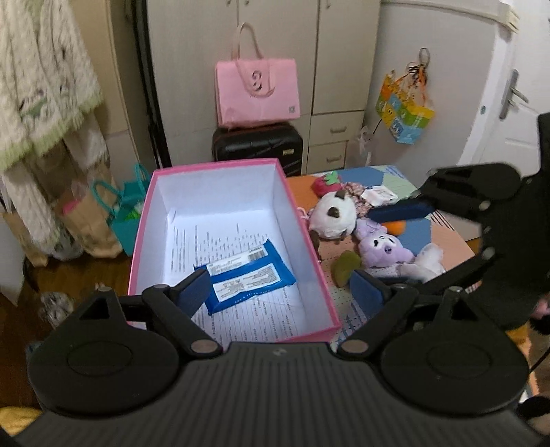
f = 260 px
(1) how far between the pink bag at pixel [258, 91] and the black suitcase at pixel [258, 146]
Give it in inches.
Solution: approx 8.4 inches
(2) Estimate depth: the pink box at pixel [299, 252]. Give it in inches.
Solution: Depth: 12.7 inches.
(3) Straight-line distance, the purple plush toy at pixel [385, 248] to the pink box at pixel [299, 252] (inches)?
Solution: It comes to 5.9 inches.
